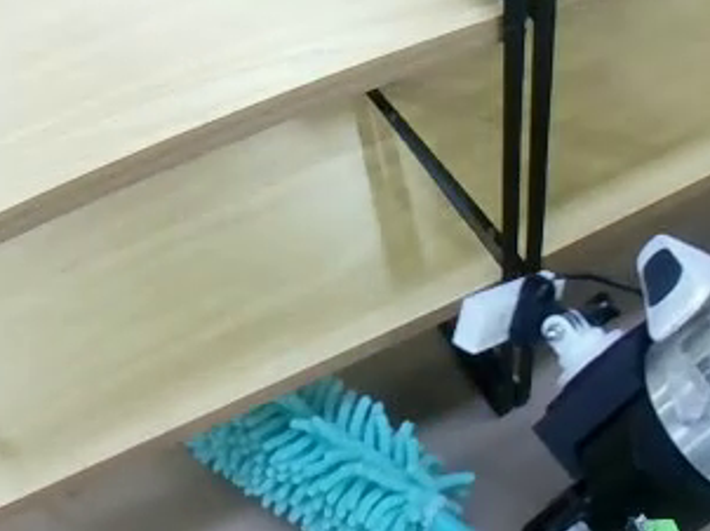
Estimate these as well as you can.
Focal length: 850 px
Which is closer to the camera if you compare the surface at (706, 299) and the surface at (584, 327)?
Answer:
the surface at (706, 299)
Can you estimate how far the surface at (584, 327) is from the surface at (10, 111)?
Answer:
10.8 inches
Which of the surface at (10, 111) and the surface at (135, 398) is the camera farther from?
Answer:
the surface at (135, 398)
Distance between the surface at (135, 398) and the surface at (706, 299) please
Answer:
11.9 inches
I want to know how far the surface at (635, 247) is from the camera.
Answer:
26.6 inches
What is the distance between the camera and the surface at (78, 186)?
Answer:
12.4 inches
